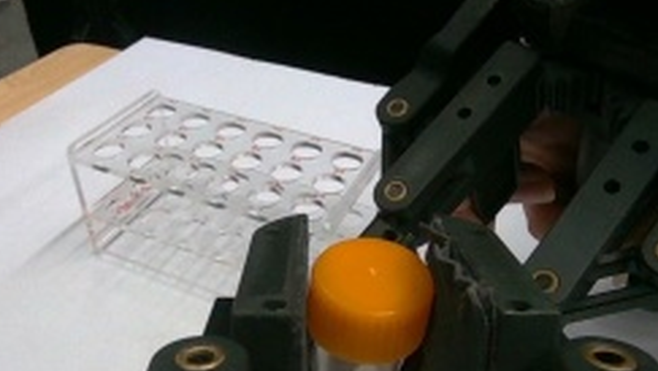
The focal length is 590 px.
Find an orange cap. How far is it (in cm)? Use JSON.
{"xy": [369, 299], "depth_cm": 8.8}
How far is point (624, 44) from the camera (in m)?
0.126
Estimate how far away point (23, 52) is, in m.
2.036
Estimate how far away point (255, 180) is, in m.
0.300
